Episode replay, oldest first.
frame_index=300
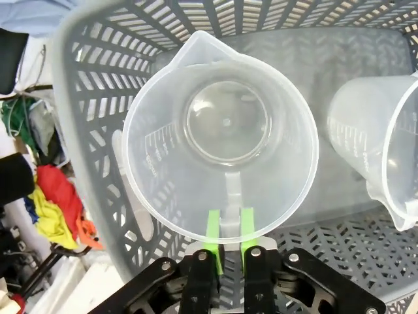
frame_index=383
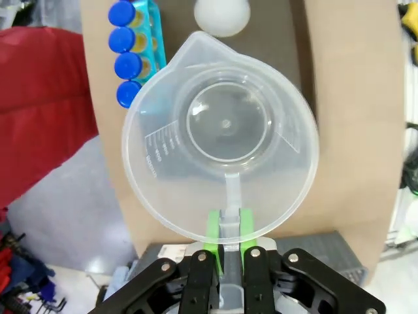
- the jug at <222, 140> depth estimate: 20.1 centimeters
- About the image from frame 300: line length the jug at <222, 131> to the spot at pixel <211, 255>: 11.9 centimeters
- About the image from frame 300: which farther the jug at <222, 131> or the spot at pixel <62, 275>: The spot at pixel <62, 275>
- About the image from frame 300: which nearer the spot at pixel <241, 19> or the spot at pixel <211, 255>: The spot at pixel <211, 255>
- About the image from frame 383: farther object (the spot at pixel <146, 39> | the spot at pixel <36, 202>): The spot at pixel <36, 202>
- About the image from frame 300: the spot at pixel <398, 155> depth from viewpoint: 20.8 centimeters
